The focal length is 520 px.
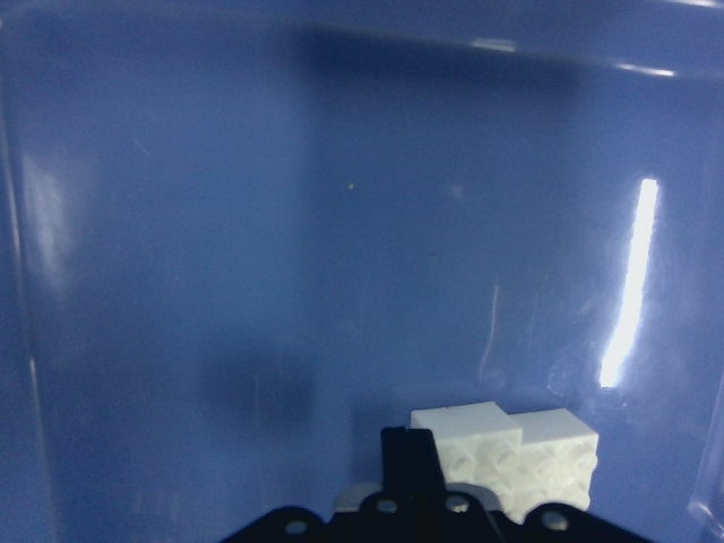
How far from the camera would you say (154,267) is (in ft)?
0.49

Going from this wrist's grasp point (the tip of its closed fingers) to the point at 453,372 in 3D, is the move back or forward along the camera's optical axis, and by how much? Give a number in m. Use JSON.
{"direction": "forward", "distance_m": 0.029}

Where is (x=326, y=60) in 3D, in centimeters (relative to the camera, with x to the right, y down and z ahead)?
(-1.1, -6.1, 15.0)

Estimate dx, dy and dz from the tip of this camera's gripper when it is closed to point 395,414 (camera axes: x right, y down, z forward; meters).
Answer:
(-0.002, -0.008, 0.026)

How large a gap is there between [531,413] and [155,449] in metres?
0.13

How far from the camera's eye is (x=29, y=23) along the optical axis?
0.415ft

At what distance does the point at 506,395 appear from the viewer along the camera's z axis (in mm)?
198

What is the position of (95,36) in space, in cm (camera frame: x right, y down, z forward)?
(-6.8, -5.9, 13.1)

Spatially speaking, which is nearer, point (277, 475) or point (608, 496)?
point (277, 475)

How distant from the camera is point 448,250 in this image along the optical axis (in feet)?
0.58

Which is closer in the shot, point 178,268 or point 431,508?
point 431,508

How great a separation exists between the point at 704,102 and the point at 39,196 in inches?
8.71

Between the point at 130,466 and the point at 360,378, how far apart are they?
76 millimetres

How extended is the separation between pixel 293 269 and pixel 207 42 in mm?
68

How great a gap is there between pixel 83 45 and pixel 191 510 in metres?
0.14

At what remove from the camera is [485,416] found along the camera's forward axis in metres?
0.18

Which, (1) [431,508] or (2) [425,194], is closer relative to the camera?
(1) [431,508]

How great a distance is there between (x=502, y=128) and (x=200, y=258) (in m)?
0.10

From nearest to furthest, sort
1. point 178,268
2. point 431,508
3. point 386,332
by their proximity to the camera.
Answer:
point 431,508, point 178,268, point 386,332

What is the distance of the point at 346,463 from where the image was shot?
18.5 centimetres

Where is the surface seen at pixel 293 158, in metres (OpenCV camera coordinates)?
(-0.021, -0.034, 0.155)

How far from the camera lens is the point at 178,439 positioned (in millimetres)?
164

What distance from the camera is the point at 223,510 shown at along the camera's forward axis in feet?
0.57

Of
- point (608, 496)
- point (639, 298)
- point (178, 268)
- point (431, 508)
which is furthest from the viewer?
point (608, 496)

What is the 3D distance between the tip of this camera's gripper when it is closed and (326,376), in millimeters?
37

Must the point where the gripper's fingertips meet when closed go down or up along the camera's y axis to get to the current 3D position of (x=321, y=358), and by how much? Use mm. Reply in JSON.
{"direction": "up", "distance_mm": 30}

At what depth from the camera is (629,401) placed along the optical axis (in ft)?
0.71
